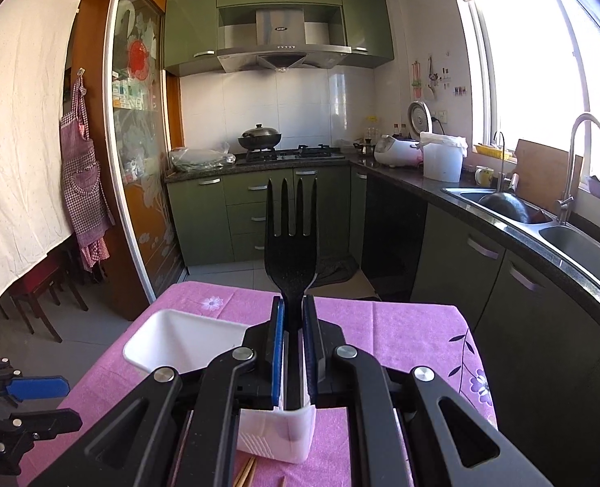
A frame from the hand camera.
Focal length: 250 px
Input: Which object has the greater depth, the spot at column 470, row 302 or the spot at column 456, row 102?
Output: spot at column 456, row 102
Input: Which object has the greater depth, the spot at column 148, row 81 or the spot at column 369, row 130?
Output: spot at column 369, row 130
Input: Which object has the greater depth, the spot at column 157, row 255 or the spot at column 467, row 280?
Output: spot at column 157, row 255
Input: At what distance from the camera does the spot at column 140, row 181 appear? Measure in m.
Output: 1.194
